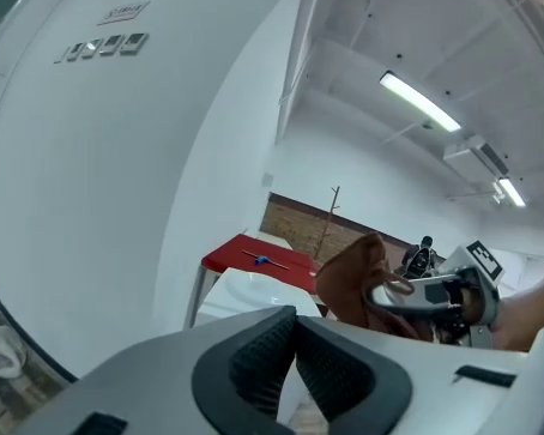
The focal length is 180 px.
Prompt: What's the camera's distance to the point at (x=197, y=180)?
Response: 52.7 cm.

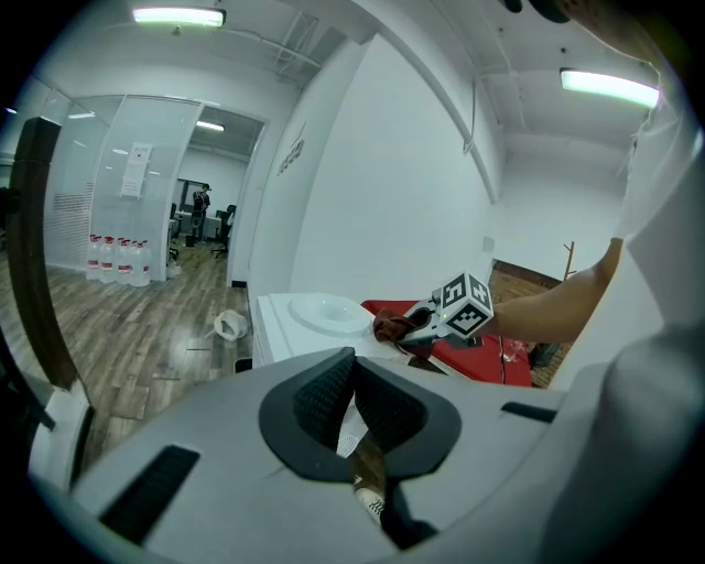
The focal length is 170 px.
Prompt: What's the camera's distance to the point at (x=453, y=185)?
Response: 104.0 cm.

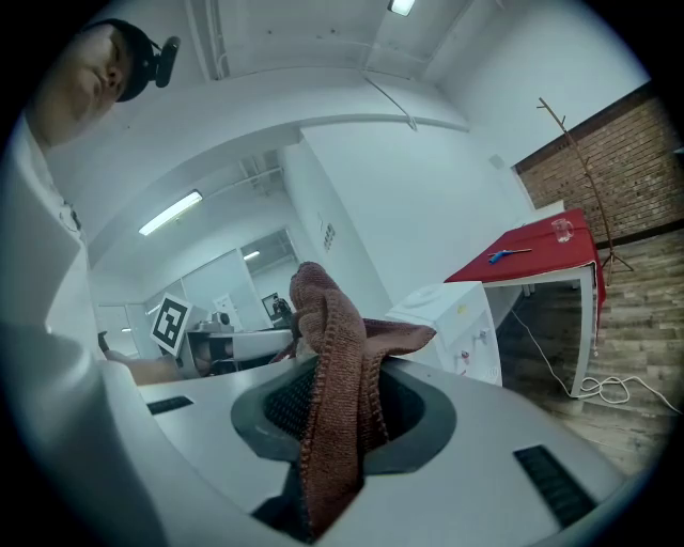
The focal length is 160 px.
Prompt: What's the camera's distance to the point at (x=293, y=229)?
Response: 275.4 cm.

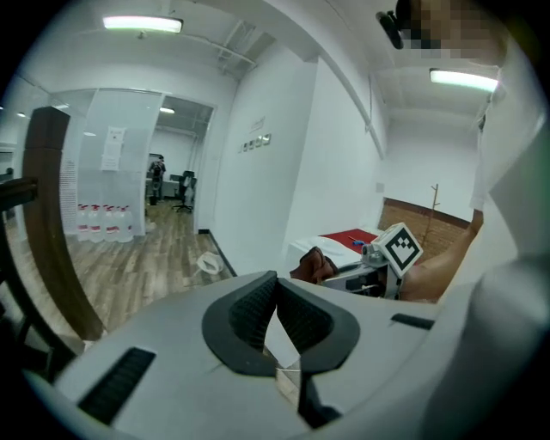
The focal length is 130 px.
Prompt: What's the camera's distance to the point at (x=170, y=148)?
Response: 368.3 cm.

